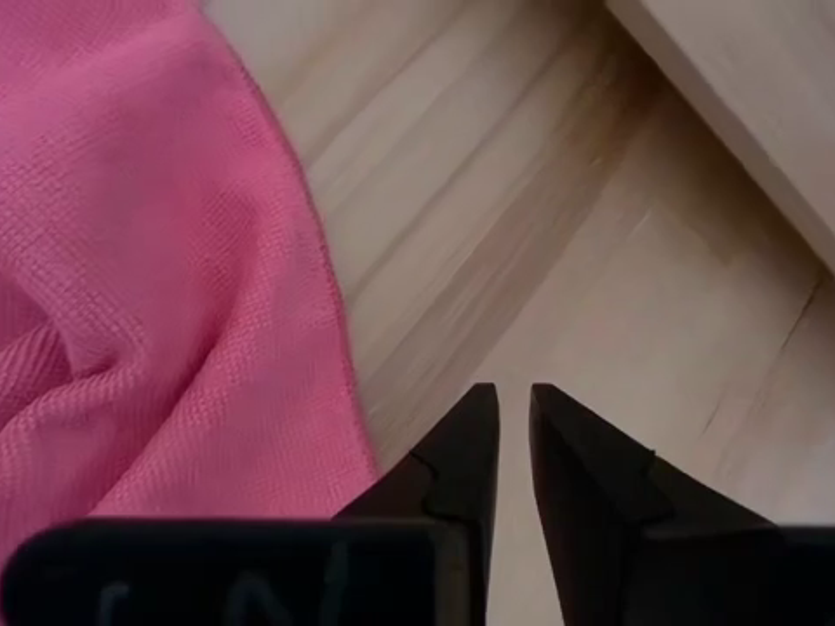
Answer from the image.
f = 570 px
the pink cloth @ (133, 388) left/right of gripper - Left.
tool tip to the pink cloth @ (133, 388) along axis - 3.3 cm.
